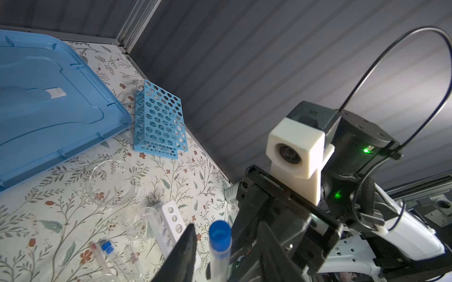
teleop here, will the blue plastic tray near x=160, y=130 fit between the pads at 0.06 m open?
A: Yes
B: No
B: No
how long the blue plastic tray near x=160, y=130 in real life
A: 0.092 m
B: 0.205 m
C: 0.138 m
B: 0.205 m
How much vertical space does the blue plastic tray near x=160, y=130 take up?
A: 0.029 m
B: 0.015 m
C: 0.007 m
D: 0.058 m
D: 0.058 m
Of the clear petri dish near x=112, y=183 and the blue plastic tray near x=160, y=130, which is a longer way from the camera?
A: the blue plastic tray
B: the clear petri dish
A: the blue plastic tray
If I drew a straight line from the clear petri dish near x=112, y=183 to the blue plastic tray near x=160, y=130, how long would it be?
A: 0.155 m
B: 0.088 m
A: 0.155 m
